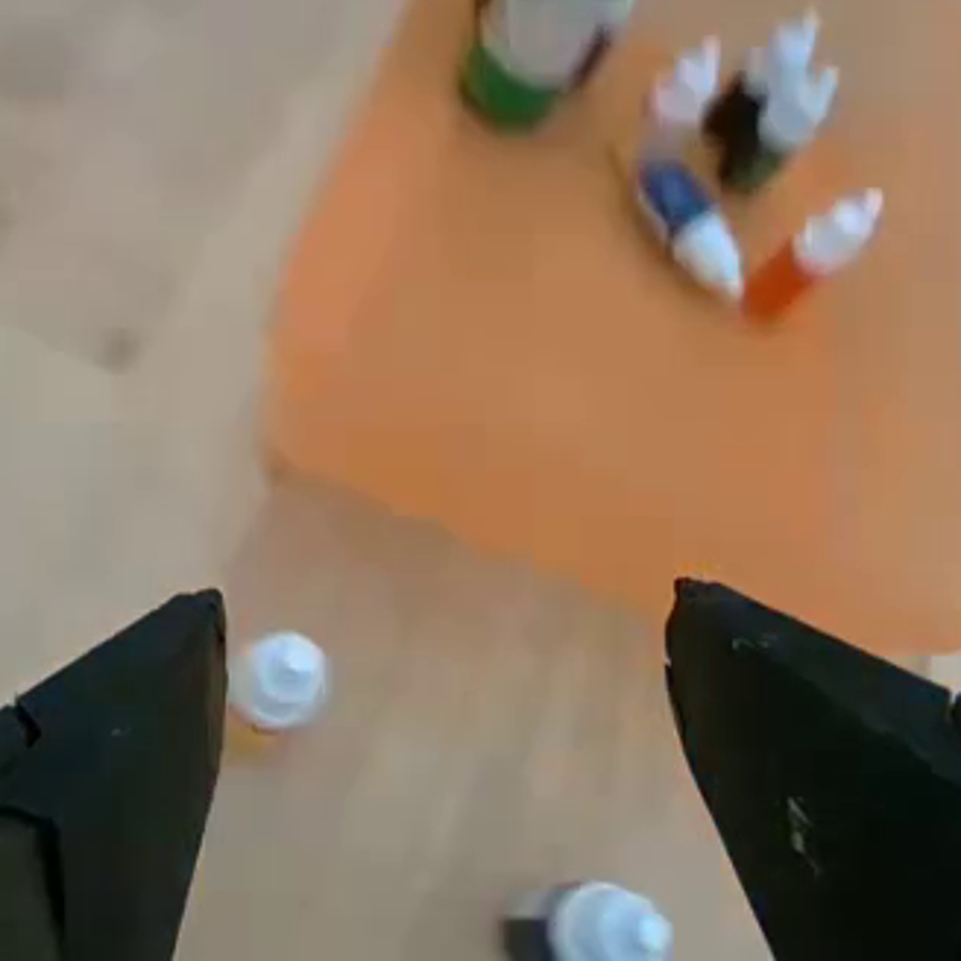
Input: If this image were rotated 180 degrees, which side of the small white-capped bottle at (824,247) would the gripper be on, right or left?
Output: right
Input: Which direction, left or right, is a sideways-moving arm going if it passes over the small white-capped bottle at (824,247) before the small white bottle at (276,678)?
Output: left
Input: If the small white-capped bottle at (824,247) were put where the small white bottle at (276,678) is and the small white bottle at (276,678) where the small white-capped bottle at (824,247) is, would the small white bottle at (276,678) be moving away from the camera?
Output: yes
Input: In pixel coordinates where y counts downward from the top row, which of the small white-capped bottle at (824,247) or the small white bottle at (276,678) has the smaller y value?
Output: the small white-capped bottle
